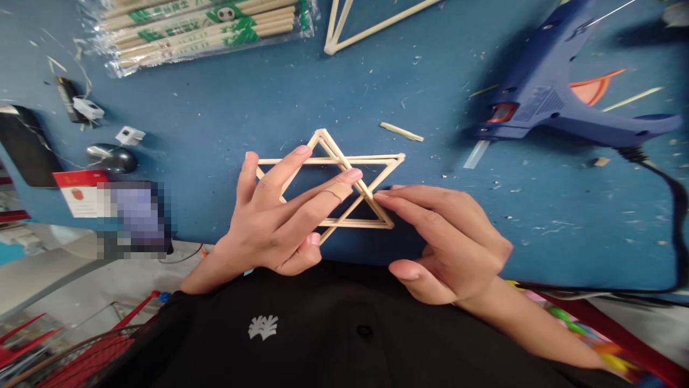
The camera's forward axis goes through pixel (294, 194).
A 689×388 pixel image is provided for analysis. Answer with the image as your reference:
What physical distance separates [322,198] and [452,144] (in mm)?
150

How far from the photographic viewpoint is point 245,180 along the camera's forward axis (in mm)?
161

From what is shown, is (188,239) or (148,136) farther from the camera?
(188,239)

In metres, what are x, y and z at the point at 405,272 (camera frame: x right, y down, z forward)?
(0.072, 0.067, 0.112)

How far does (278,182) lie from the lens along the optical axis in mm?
138

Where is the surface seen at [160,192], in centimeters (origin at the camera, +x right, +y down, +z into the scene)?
(-20.7, -0.3, 26.9)

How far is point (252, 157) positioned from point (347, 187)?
0.091 metres

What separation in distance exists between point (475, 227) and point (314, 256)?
123mm

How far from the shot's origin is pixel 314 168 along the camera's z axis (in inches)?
7.59

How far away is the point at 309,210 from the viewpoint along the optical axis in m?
0.118

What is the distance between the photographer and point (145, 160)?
0.779 ft

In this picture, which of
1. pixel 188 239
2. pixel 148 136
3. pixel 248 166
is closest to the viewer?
pixel 248 166

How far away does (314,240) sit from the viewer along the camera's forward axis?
0.161 m

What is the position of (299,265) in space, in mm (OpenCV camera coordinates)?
(4, 82, 150)

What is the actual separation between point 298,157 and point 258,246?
0.109m

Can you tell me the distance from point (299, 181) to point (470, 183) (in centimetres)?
17.2

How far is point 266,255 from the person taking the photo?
0.518 ft

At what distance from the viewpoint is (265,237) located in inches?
5.65

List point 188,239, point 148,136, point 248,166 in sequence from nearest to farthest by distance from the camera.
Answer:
point 248,166 < point 148,136 < point 188,239

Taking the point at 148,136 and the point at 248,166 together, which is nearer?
the point at 248,166

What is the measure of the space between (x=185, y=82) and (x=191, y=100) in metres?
0.023

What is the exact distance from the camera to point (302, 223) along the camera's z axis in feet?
0.403

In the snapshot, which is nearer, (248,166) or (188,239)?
(248,166)
